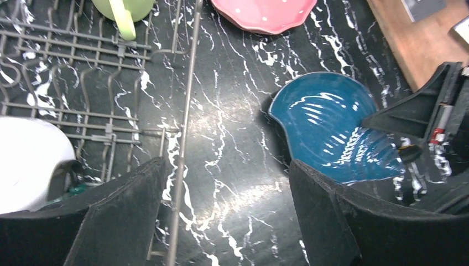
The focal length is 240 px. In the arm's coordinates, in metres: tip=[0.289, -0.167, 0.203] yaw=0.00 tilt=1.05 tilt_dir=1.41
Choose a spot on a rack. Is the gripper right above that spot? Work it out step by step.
Rack: at (105, 130)
Where the gripper would land: (190, 168)
Offset right in the image ≈ -0.109 m
Offset up in the image ≈ 0.046 m
Image right, in the arm's axes = (cos(yaw), sin(yaw)) = (cos(0.00), sin(0.00)) = (1.000, 0.000)
Image up, in the arm's axes = (-sin(yaw), cos(yaw)) = (0.000, 1.000)
Move = offset right * image right + offset up * image up = -0.109 * (1.000, 0.000) + 0.046 * (0.000, 1.000) = (-0.109, 0.046) m
Goal = tip + move = (0.289, -0.167) + (-0.109, 0.046) = (0.180, -0.121) m
Distance to move = sqrt((-0.109)^2 + 0.046^2) = 0.118 m
Lined up (within 0.02 m)? 0.118 >= 0.02, so no
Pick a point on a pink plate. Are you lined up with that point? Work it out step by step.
Pink plate: at (260, 11)
Where the gripper would land: (190, 168)
Offset right in the image ≈ 0.100 m
Offset up in the image ≈ 0.243 m
Image right, in the arm's axes = (cos(yaw), sin(yaw)) = (cos(0.00), sin(0.00)) = (1.000, 0.000)
Image up, in the arm's axes = (-sin(yaw), cos(yaw)) = (0.000, 1.000)
Move = offset right * image right + offset up * image up = 0.100 * (1.000, 0.000) + 0.243 * (0.000, 1.000) = (0.100, 0.243) m
Goal = tip + move = (0.289, -0.167) + (0.100, 0.243) = (0.389, 0.076) m
Distance to move = sqrt(0.100^2 + 0.243^2) = 0.263 m
Lined up (within 0.02 m)? 0.263 >= 0.02, so no
